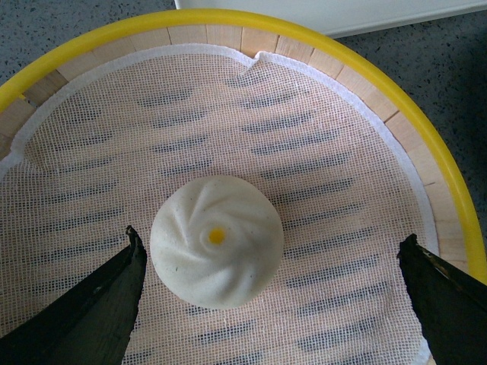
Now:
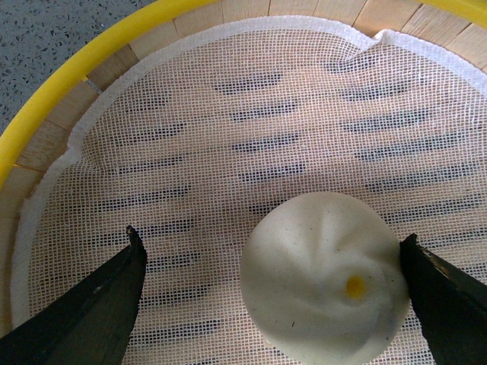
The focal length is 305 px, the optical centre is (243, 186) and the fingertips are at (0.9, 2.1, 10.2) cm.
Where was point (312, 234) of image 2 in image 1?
[190, 203]
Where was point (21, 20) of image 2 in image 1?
out of view
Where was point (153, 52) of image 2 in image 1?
[79, 75]
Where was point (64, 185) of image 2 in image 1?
[9, 182]
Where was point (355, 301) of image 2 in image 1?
[216, 246]
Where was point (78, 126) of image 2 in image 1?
[20, 134]
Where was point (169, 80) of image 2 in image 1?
[97, 97]
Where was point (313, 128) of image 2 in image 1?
[217, 129]
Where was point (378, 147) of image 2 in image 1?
[270, 142]
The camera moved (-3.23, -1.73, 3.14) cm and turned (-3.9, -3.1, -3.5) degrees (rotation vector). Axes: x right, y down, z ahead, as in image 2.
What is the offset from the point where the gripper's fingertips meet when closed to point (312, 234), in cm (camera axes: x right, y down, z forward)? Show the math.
In image 1: (190, 203)
Lens distortion: small
Corrected for the turn = (190, 203) rotated by (3.9, 3.1, 3.5) degrees = (207, 179)
Parallax in x = 207 - 312 = -105 px
Pixels from centre = 207 - 243 = -36 px
Depth = (focal length · move right - pixels from centre · move ahead) / parallax = (305 · (-3.23) - (-36) · 3.14) / (-105) = (-985.15 - (-113.04)) / (-105) = -872.11 / (-105) = 8.3 cm
Right of the camera = (x - centre x) · depth / focal length = (312 - 243) · 8.3 / 305 = 1.9 cm
Down from the camera = (y - centre y) · depth / focal length = (234 - 186) · 8.3 / 305 = 1.3 cm
Offset = (right, down, depth) - fingertips = (1.9, 1.3, 8.3) - (0.9, 2.1, 10.2) = (1.0, -0.8, -1.9) cm
Between the fingers? maybe
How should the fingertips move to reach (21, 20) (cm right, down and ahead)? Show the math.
In image 1: out of view, so can't triangulate
Depth by eye ≈ 17.1 cm
Right of the camera ≈ -12.6 cm
Down from the camera ≈ -9.4 cm
Offset = (right, down, depth) - fingertips = (-12.6, -9.4, 17.1) - (0.9, 2.1, 10.2) = (-13.5, -11.5, 6.9) cm
Between the fingers? no
